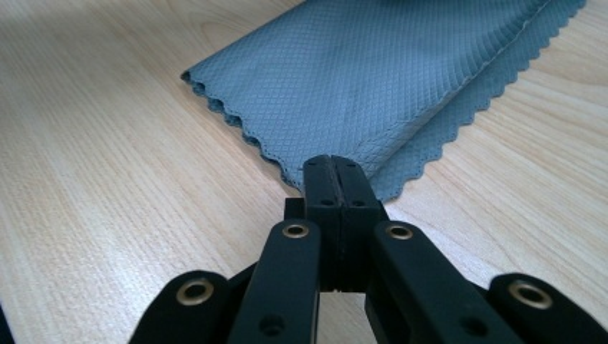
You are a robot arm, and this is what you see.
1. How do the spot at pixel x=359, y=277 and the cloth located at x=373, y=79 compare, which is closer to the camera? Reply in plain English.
Between the spot at pixel x=359, y=277 and the cloth located at x=373, y=79, the one closer to the camera is the spot at pixel x=359, y=277.
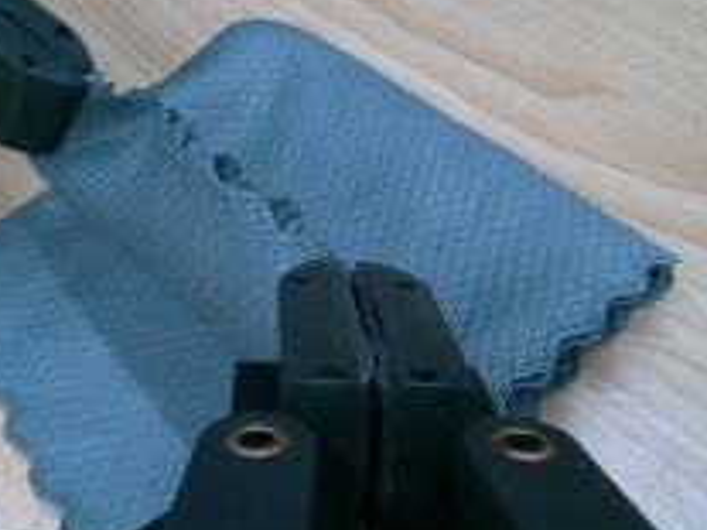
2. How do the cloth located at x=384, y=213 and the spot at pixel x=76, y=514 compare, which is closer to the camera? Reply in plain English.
Between the cloth located at x=384, y=213 and the spot at pixel x=76, y=514, the one closer to the camera is the spot at pixel x=76, y=514.
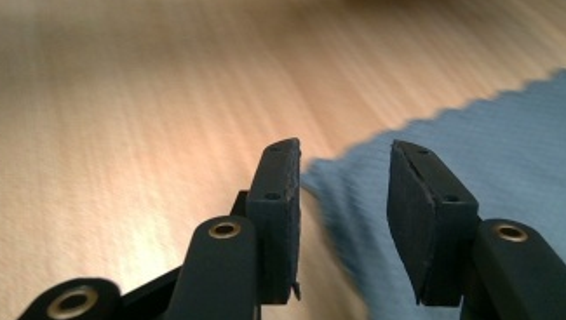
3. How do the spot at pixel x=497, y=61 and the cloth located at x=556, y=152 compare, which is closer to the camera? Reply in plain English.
Between the spot at pixel x=497, y=61 and the cloth located at x=556, y=152, the one closer to the camera is the cloth located at x=556, y=152.
